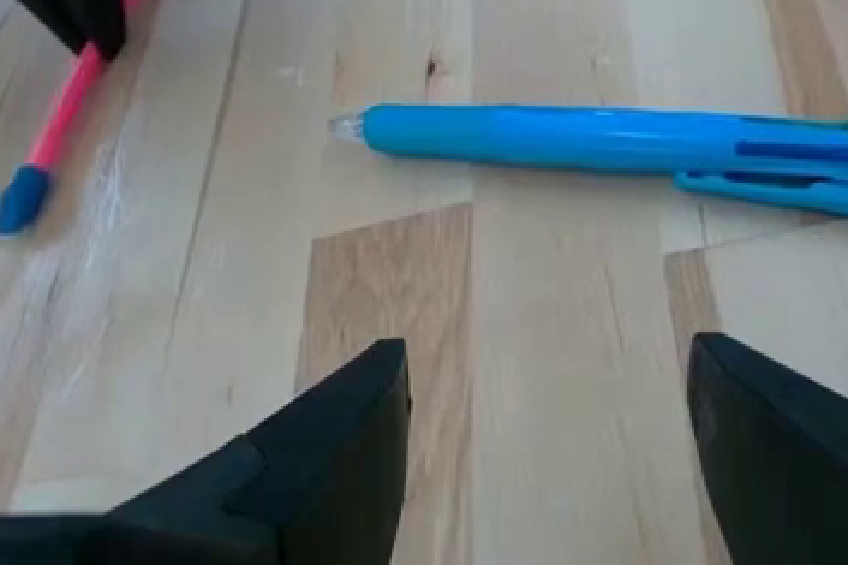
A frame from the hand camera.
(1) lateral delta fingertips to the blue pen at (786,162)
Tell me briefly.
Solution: Roughly 0.049 m right.
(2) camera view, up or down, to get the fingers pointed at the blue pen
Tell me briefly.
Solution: Direction: up.
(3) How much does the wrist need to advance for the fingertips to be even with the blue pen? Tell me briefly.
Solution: Looks like 0.053 m.
